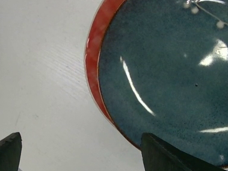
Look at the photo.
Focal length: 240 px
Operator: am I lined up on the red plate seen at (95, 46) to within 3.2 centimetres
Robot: No
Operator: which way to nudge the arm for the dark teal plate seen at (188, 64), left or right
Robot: Right
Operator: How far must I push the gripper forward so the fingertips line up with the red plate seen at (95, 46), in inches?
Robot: 6.8 inches
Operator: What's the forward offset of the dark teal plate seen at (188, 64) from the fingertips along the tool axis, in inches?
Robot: 4.6 inches
